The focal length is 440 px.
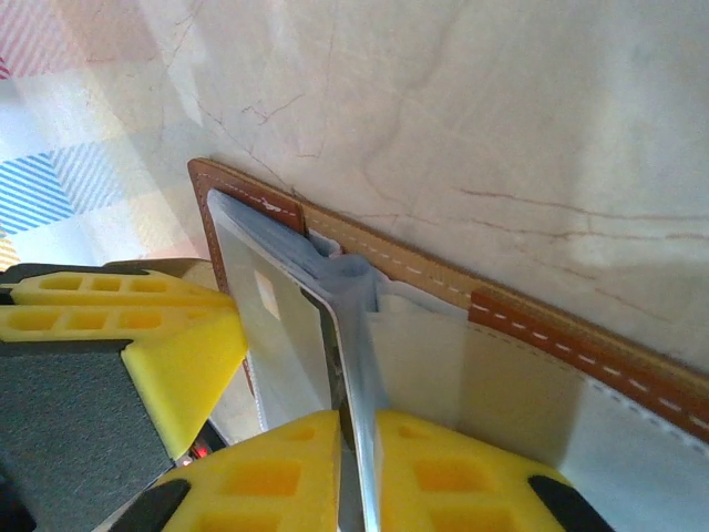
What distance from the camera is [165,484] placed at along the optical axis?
62 millimetres

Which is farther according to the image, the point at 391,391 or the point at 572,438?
the point at 391,391

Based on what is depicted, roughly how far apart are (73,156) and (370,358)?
1.158 feet

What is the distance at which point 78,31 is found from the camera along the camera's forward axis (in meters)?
0.186

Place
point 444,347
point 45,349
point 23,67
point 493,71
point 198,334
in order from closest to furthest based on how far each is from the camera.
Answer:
point 493,71 < point 444,347 < point 45,349 < point 198,334 < point 23,67

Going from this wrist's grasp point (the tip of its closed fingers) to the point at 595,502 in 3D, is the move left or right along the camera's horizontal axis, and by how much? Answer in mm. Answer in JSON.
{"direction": "right", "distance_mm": 34}

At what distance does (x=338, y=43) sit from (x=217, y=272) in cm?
9.1

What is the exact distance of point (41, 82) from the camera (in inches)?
12.42

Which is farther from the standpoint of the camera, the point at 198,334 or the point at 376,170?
the point at 198,334

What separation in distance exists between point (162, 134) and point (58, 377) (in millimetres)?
93

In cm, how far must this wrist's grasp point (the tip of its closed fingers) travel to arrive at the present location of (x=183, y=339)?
5.0

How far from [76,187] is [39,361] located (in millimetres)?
377

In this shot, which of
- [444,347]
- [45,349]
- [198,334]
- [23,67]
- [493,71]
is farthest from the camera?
[23,67]

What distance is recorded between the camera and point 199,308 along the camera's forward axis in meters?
0.126

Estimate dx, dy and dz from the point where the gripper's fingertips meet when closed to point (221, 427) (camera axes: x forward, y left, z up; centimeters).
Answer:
(22.1, 9.4, -8.0)

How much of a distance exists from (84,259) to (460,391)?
2.184 feet

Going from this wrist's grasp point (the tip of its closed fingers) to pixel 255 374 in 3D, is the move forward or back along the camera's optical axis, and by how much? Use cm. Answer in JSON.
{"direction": "forward", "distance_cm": 4.5}

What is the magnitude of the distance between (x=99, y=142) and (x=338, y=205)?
21.6 centimetres

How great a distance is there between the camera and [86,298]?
0.122 m

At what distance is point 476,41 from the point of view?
5.1 centimetres

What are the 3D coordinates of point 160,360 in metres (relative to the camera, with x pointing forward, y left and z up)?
(0.105, 0.046, -0.023)

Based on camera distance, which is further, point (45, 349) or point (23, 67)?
point (23, 67)

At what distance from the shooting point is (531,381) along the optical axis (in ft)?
0.204

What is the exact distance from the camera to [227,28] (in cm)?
9.3

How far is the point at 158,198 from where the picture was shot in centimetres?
19.1

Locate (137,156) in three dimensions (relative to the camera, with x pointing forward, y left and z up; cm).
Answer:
(19.1, 9.3, 4.9)

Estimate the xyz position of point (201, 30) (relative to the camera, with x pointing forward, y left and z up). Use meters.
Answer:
(0.102, 0.035, 0.056)
